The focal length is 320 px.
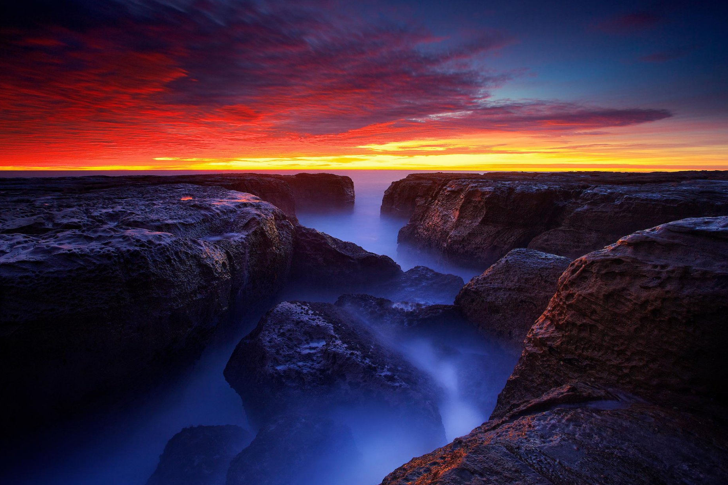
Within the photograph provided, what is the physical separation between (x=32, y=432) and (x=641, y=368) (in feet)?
17.8

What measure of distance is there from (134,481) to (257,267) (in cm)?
316

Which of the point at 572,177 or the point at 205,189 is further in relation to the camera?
the point at 572,177

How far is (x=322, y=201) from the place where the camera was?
69.4 ft

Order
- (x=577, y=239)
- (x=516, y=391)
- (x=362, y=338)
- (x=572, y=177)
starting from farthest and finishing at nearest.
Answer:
(x=572, y=177), (x=577, y=239), (x=362, y=338), (x=516, y=391)

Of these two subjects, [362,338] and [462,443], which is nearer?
[462,443]

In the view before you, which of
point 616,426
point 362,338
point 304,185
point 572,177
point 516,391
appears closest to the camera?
point 616,426

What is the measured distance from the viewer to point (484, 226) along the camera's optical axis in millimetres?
8492

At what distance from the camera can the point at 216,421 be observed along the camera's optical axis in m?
4.61

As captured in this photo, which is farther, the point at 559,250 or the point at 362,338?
the point at 559,250

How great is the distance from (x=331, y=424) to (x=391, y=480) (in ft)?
6.07

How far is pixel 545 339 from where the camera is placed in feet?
10.4

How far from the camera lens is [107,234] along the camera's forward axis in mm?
3645

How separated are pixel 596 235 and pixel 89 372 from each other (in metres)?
9.04

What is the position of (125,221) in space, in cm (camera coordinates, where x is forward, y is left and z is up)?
(456, 337, 30)

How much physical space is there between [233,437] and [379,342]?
233 centimetres

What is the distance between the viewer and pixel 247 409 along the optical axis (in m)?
4.47

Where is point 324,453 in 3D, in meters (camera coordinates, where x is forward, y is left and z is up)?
(3.68, 0.45, -2.41)

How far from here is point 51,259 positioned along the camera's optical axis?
3.05 m

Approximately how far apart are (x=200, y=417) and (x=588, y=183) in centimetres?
1140

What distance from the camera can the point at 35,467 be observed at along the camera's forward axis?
10.7 ft

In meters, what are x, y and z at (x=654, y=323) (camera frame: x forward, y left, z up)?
(2.37, -2.19, -0.61)

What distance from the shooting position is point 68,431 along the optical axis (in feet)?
11.1
